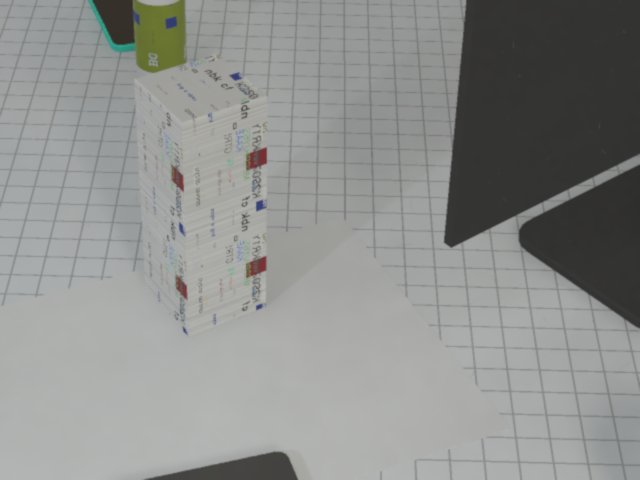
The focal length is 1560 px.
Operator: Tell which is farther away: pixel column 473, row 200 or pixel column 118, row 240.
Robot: Farther: pixel column 118, row 240
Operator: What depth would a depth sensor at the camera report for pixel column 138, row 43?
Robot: About 1.48 meters from the camera.
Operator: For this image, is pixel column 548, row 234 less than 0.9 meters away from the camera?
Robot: No
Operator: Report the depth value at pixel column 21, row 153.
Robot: Depth: 1.40 meters.
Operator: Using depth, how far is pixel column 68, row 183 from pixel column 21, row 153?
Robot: Somewhere around 0.07 meters.
